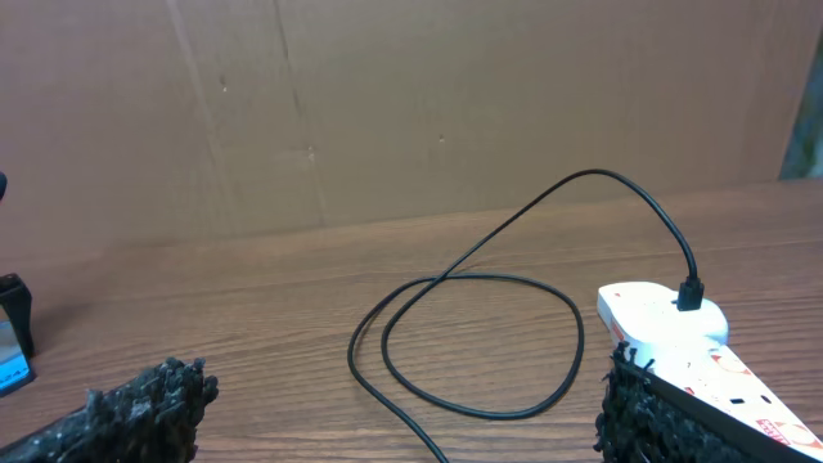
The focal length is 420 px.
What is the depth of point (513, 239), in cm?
52.2
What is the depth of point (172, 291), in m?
0.53
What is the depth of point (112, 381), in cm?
39.2
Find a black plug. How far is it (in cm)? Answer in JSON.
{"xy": [689, 296], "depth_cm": 28.1}
